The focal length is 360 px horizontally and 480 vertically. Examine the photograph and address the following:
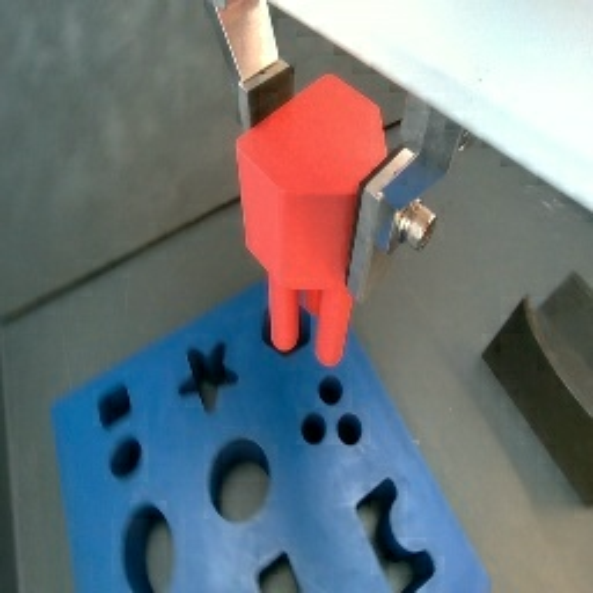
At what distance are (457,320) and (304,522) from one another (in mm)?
224

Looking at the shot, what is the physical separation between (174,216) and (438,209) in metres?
0.307

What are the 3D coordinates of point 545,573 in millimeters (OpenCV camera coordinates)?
(194, 156, 272)

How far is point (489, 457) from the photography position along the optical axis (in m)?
0.309

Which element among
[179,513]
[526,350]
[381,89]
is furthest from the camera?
[381,89]

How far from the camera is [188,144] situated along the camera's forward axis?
0.397 metres

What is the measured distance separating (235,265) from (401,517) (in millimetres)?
245

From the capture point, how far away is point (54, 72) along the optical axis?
0.343m

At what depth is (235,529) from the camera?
0.785 feet

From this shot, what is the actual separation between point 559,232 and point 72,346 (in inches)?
21.11

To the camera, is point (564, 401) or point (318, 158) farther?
point (564, 401)

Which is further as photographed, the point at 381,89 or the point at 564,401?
the point at 381,89

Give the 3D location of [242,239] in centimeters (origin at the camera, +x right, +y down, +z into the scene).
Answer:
(-5.3, -5.0, 40.9)

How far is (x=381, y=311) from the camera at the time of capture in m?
0.370

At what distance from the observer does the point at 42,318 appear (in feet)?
1.194

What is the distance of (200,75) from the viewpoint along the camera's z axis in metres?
0.390

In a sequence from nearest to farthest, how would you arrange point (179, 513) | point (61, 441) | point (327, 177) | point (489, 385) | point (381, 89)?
point (327, 177), point (179, 513), point (61, 441), point (489, 385), point (381, 89)

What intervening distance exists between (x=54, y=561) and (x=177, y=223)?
0.257m

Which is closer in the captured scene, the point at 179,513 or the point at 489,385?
the point at 179,513

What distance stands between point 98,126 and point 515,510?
462 millimetres

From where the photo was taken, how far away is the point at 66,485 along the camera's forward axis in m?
0.250

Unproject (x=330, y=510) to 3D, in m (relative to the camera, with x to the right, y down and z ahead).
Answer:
(0.027, 0.107, 0.244)

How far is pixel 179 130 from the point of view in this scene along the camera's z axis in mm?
391
